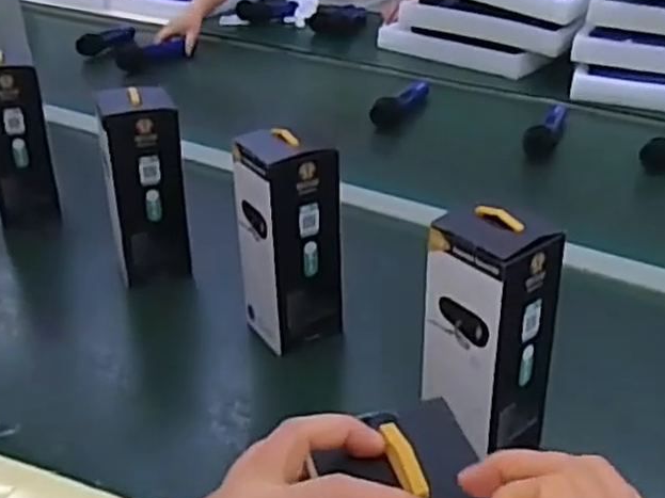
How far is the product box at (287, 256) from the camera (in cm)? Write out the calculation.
Edge pixels: (274, 127), (281, 355)
Actual span across the line of sight ≈ 21.8 cm
Span in pixels = √((281 − 274)² + (355 − 127)²) = 228 px
Focal length ≈ 770 px
Depth = focal length × actual span / span in pixels = 770 × 21.8 / 228 = 73.6 cm
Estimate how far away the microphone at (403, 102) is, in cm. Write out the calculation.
Edge pixels: (369, 118), (429, 91)
Actual span across the line of sight ≈ 11.4 cm
Span in pixels = √((429 − 369)² + (118 − 91)²) = 66 px
Depth = focal length × actual span / span in pixels = 770 × 11.4 / 66 = 133.0 cm
